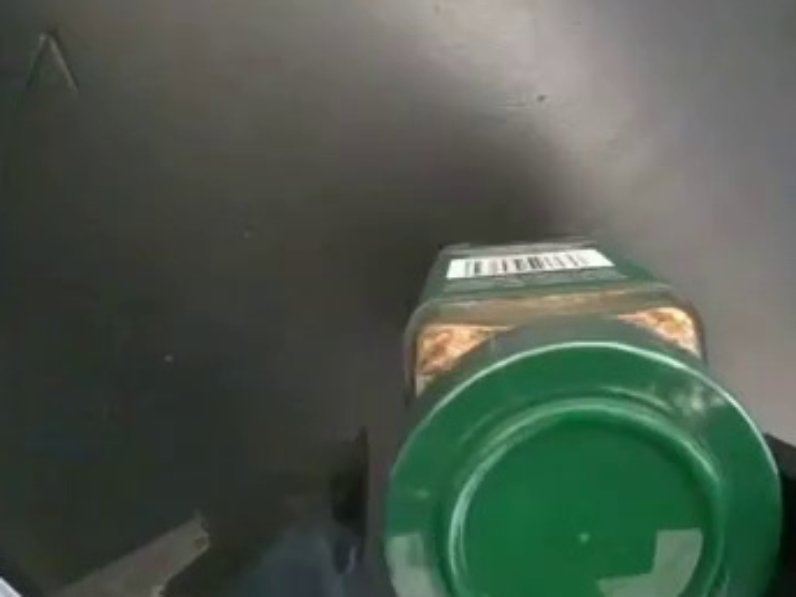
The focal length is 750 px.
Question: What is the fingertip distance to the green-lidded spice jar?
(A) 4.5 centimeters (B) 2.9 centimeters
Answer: B

